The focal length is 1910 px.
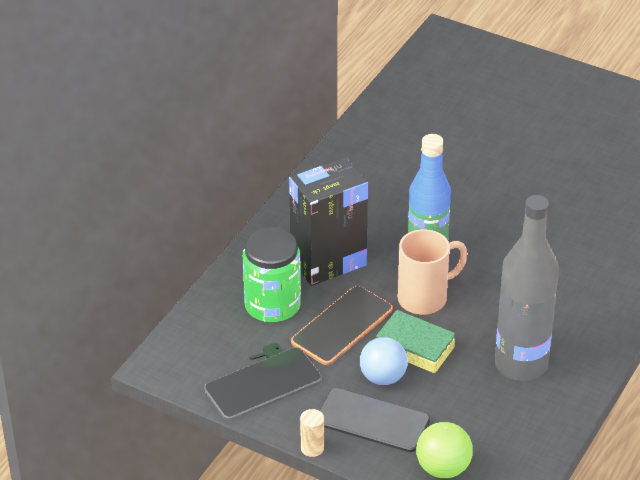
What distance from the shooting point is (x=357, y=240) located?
281.1 centimetres

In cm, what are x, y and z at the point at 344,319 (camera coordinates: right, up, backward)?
(3.5, -11.5, -276.1)

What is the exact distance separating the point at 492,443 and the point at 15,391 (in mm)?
742

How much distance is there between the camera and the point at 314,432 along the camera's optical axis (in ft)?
8.357

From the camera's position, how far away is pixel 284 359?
2.703 m

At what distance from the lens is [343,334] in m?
2.739

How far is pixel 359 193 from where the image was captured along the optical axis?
2.750 metres

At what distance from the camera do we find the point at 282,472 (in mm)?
3626

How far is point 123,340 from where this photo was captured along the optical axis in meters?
3.129

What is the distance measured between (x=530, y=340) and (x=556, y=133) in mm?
558

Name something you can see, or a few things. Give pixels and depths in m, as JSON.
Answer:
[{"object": "cylinder", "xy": [312, 432], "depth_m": 2.547}, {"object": "phone", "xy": [262, 383], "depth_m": 2.669}]

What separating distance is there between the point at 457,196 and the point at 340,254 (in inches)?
10.18

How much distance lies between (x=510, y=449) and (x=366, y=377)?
0.741 feet

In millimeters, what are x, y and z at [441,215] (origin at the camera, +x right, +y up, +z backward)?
(176, 36, -2771)

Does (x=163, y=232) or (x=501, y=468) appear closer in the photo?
(x=501, y=468)

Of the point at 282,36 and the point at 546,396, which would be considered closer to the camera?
the point at 546,396

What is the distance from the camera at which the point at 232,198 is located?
10.892ft

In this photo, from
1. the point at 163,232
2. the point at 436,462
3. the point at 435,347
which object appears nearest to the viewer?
the point at 436,462
